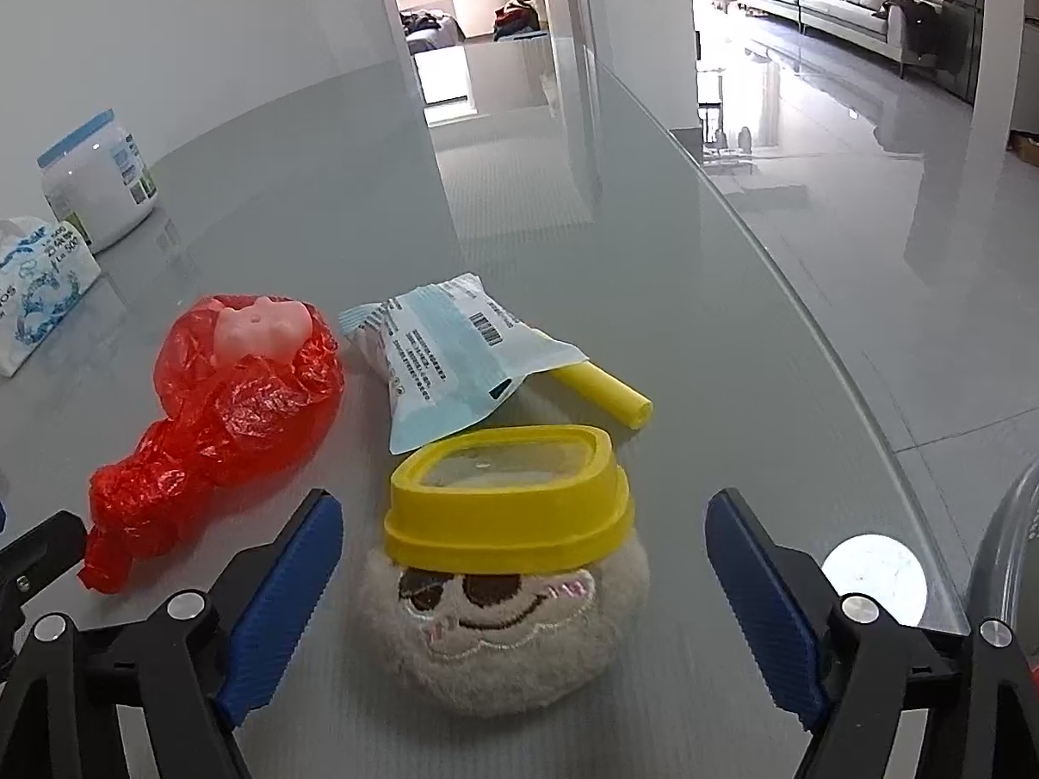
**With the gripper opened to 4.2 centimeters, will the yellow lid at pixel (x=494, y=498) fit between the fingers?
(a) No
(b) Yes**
(a)

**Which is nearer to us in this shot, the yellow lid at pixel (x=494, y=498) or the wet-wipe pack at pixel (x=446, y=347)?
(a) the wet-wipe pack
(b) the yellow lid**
(b)

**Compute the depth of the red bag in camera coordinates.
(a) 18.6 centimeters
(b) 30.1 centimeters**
(a)

